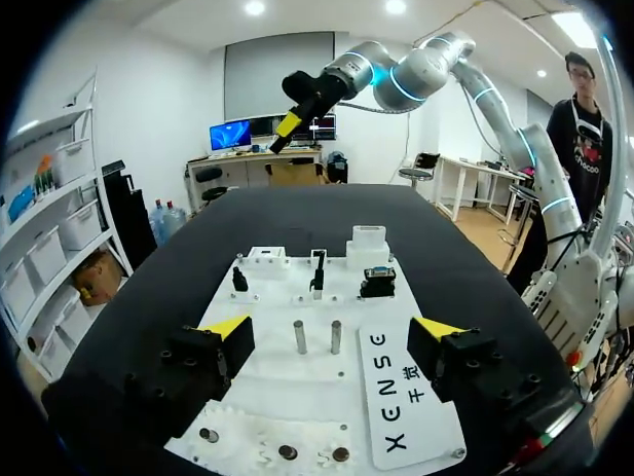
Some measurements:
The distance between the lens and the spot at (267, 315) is 226 millimeters.
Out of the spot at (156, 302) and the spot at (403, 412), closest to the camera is the spot at (403, 412).
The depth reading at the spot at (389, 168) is 2757 millimeters.
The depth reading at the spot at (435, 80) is 275 millimeters.
